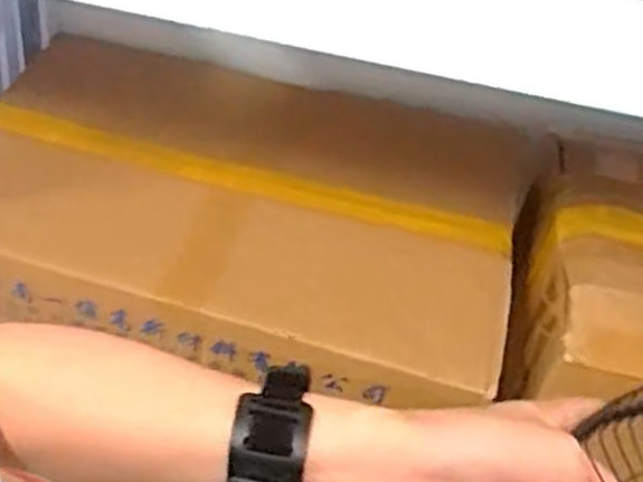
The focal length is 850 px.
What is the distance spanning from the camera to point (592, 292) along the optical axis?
731 millimetres

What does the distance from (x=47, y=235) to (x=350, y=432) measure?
0.474 metres

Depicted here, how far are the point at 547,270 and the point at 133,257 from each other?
0.373 meters

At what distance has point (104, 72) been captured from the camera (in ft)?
3.288

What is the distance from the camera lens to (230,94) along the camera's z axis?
994mm

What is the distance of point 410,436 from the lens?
0.398 metres

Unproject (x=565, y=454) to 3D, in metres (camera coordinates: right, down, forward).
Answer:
(0.105, 0.095, 0.401)

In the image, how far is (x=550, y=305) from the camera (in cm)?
76.5

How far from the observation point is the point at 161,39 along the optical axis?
1.023 metres

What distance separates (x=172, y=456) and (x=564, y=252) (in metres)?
0.486

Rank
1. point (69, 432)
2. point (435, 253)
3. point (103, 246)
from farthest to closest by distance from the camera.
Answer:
point (435, 253)
point (103, 246)
point (69, 432)

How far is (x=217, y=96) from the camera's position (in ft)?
3.255

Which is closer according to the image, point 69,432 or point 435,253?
point 69,432

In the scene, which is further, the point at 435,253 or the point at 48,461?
the point at 435,253

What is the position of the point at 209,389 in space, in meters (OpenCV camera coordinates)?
(-0.055, 0.072, 0.410)

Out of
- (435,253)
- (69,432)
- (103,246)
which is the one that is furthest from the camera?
(435,253)

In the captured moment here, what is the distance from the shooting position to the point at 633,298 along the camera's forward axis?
0.743 m

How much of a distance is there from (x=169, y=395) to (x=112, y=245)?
392 mm

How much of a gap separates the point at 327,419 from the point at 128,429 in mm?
95

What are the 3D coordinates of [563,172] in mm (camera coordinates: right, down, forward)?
(223, -64, 863)

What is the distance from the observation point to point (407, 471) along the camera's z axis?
0.399 meters

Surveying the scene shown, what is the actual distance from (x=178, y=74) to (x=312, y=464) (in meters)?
0.710
